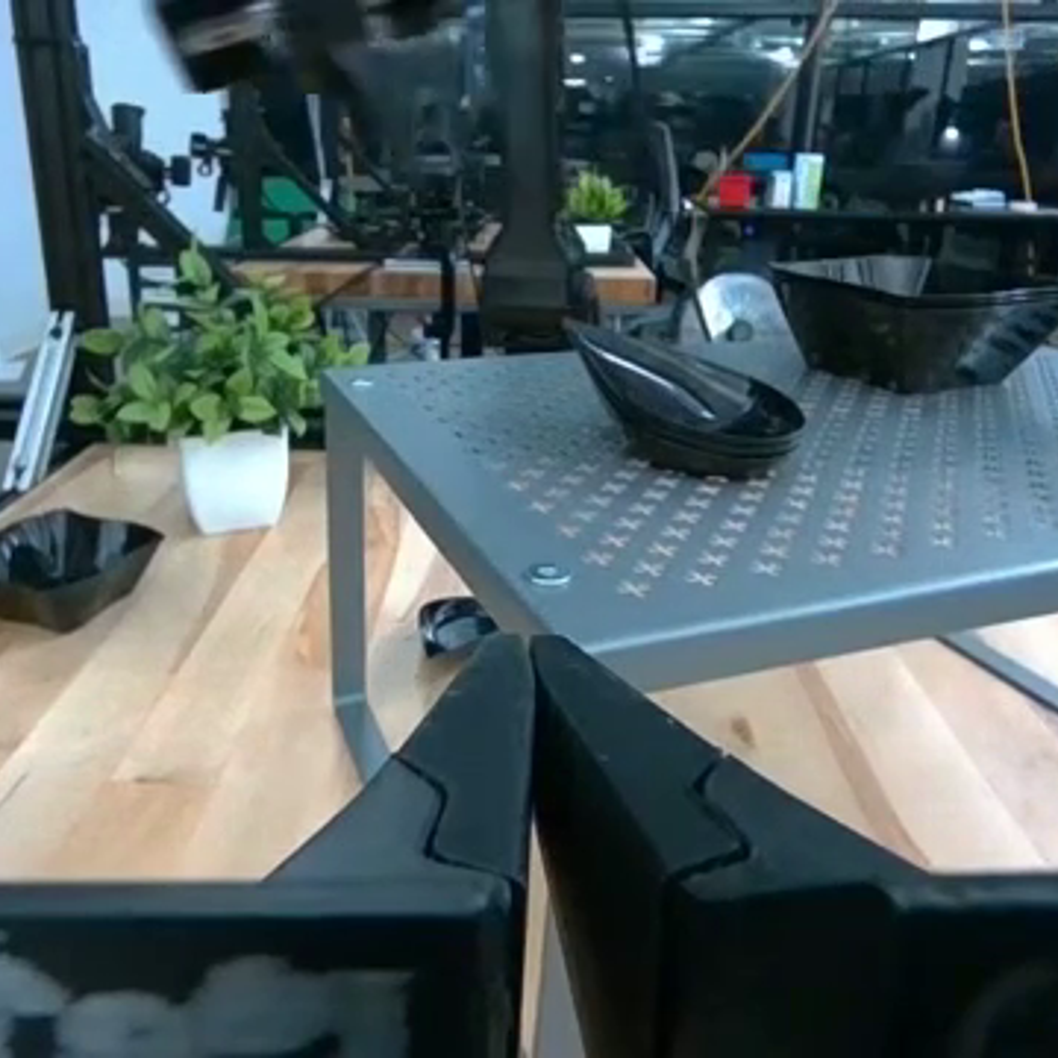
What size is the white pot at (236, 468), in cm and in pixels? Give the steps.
Actual size ≈ 6.2 cm
Edges: (183, 486), (285, 477)
Size in the image = √((285 - 183)² + (486 - 477)²) = 102 px
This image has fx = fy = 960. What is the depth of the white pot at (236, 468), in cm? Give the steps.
Distance = focal length · actual size / size in the image = 960 · 6.2 / 102 = 58.4 cm
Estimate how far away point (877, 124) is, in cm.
399.3
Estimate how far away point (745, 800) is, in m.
0.067
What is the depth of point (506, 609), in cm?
19.8
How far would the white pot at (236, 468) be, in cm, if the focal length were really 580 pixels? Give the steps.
Distance = focal length · actual size / size in the image = 580 · 6.2 / 102 = 35.3 cm
